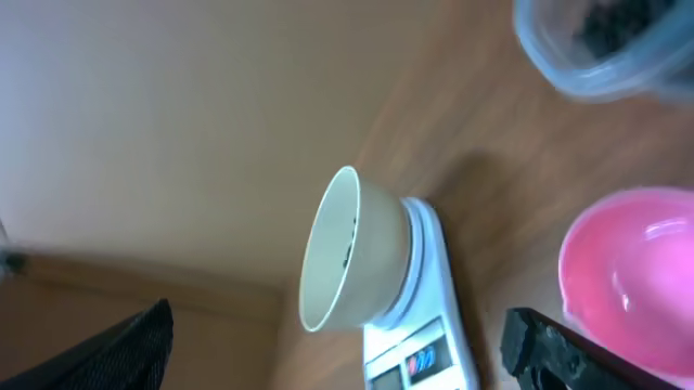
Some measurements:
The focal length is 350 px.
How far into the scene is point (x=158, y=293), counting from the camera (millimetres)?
approx. 1011 mm
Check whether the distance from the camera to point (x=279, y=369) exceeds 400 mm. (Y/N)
Y
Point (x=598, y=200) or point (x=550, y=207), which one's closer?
point (x=598, y=200)
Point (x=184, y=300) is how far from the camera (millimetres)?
approx. 1020 mm
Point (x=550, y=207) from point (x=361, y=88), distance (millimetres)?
approx. 422 mm
